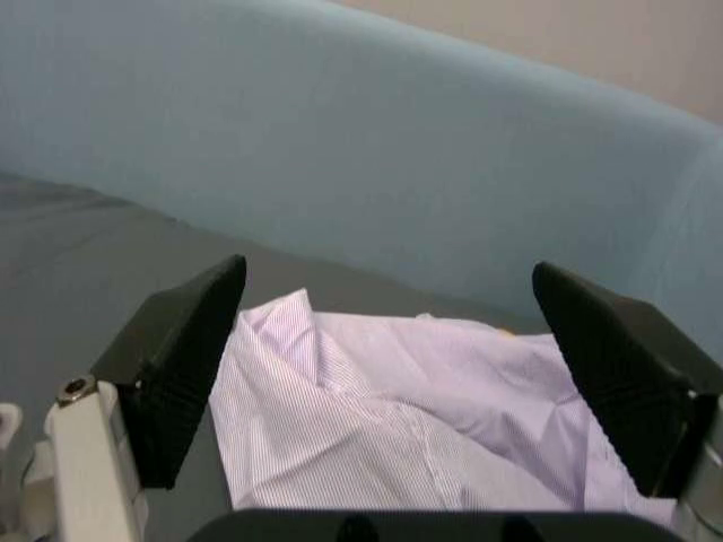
Q1. Which sits closer to the camera, the shirt near x=395, y=417 or the spot at pixel x=707, y=197, in this frame?
A1. the shirt near x=395, y=417

Q2. Which is at a greater distance from the camera, the spot at pixel x=389, y=447 or the spot at pixel x=164, y=64?
A2. the spot at pixel x=164, y=64

Q3. What's the depth to the spot at pixel x=77, y=241? No need to be exact.
A3. ~615 millimeters

Q4. Guess how far the spot at pixel x=476, y=211 is from the lens. No need to be exact.
A4. ~718 millimeters

Q5. the camera and the spot at pixel x=567, y=59 less than 2000 millimeters apart?
A5. yes

Q6. How far is the spot at pixel x=77, y=241 located from the shirt near x=395, y=417? No need to be exact.
A6. ~600 millimeters

